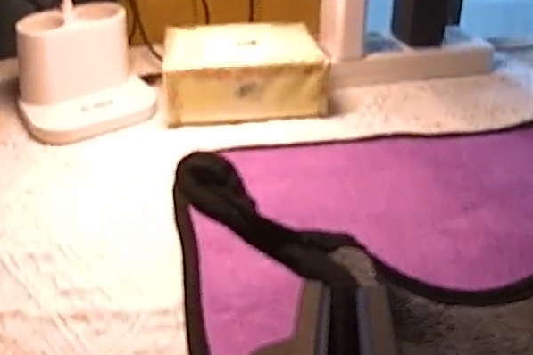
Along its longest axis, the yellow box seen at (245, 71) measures 123mm.
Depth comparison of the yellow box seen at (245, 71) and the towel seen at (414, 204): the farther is the yellow box.
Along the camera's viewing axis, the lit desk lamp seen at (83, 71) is 392mm out.
